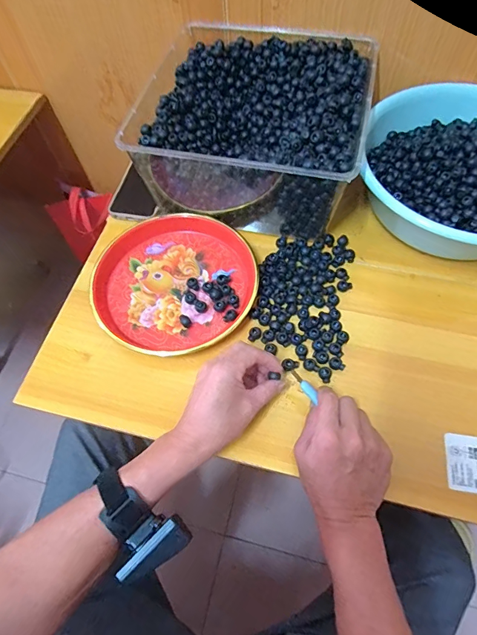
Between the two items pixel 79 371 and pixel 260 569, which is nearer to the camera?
pixel 79 371

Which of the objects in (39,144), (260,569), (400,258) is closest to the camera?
(400,258)

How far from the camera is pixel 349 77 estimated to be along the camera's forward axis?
1.665ft

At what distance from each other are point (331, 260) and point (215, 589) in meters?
0.68

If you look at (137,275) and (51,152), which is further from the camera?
(51,152)

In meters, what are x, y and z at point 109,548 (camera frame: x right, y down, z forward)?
(-0.113, 0.202, 0.340)

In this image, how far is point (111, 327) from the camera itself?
0.50 m

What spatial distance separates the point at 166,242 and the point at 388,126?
1.168ft

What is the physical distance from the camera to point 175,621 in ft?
1.58

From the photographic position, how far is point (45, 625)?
0.30 metres

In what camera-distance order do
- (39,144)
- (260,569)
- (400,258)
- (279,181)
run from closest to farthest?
(279,181) < (400,258) < (260,569) < (39,144)

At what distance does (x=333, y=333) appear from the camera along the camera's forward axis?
1.595 ft

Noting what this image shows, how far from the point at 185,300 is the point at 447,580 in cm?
47.5

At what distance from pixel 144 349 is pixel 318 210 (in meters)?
0.28

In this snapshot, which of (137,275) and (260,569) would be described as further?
(260,569)

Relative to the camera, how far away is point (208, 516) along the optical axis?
0.82 metres

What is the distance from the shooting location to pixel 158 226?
0.56 metres

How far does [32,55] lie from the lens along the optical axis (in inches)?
26.49

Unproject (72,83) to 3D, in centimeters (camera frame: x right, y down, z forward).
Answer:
(-29.9, -42.2, 69.9)

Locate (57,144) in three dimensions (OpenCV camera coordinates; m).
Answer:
(-0.408, -0.389, 0.875)

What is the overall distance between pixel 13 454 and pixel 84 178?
0.67m

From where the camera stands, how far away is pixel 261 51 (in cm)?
55.5

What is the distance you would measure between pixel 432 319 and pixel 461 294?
2.08 inches
